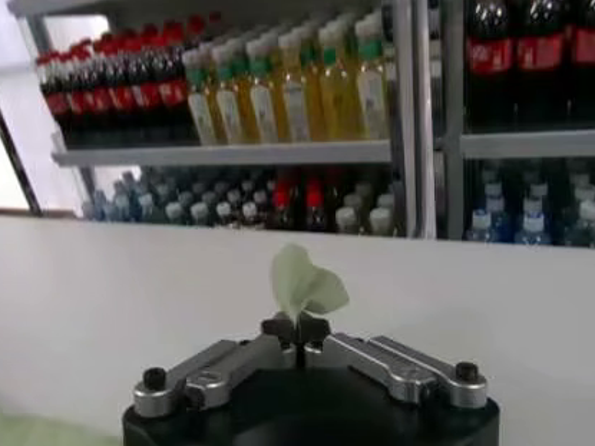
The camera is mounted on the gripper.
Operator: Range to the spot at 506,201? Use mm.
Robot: Roughly 948 mm.
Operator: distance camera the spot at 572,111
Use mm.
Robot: 742 mm from the camera.
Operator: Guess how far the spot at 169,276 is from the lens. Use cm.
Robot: It's roughly 40.2 cm from the lens.
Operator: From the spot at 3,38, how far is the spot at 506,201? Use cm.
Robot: ~215.1 cm
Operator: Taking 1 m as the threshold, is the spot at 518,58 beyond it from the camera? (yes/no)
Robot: no
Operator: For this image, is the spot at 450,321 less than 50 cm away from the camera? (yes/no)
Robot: yes
